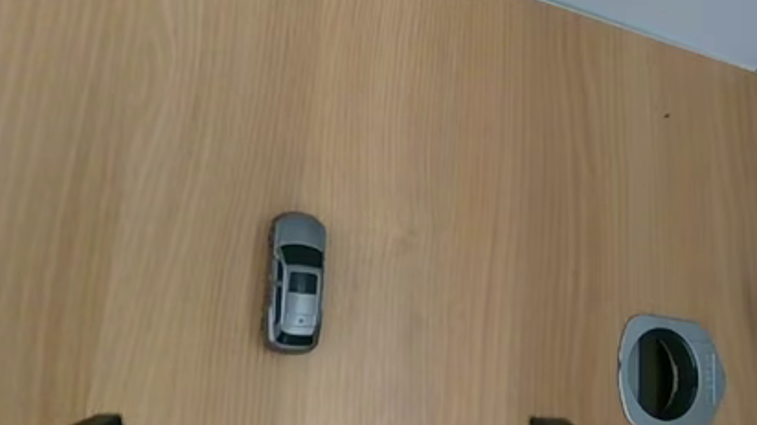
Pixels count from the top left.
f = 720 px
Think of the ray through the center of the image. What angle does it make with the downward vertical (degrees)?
24 degrees
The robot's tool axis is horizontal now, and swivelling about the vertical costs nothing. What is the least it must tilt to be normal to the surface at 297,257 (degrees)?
74 degrees
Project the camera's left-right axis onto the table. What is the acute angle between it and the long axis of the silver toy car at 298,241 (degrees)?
87 degrees
